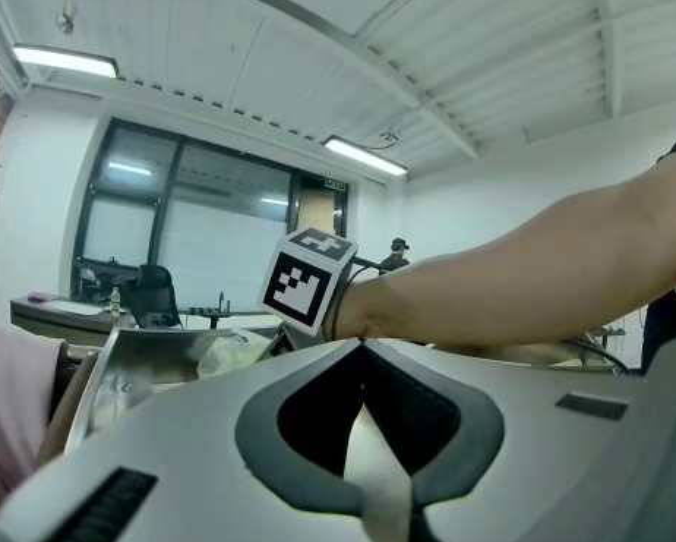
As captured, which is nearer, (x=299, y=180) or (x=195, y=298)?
(x=195, y=298)

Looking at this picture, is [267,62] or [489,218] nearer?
[267,62]

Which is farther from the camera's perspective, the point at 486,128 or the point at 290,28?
the point at 486,128

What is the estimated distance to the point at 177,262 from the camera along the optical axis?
2381 millimetres

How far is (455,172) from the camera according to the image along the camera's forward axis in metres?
2.777

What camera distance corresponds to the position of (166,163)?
7.078 feet

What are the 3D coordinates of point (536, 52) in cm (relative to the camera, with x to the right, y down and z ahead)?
(161.8, -174.0, 80.6)

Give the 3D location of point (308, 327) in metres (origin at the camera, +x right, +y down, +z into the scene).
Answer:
(-0.025, 0.047, 0.187)

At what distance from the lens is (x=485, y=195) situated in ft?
8.051

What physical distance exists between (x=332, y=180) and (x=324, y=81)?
5.929 feet

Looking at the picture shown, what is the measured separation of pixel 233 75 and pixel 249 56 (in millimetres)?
330

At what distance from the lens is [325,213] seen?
3441 mm

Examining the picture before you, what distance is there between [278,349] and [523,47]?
2.554 metres

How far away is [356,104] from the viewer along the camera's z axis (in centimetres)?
202.6

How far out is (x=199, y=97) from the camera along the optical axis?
1.878 meters

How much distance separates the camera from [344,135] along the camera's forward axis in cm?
263.5

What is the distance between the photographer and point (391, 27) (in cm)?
103.7

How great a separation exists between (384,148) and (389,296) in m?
3.234

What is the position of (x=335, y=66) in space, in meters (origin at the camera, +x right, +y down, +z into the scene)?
(-0.075, -1.859, 1.506)

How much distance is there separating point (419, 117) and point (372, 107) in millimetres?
599

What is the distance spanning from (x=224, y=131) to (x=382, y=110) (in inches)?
77.28

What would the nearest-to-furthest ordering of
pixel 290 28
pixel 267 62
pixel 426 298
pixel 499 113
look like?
1. pixel 426 298
2. pixel 290 28
3. pixel 267 62
4. pixel 499 113

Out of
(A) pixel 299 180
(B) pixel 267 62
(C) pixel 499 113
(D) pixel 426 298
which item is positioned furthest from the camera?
(A) pixel 299 180
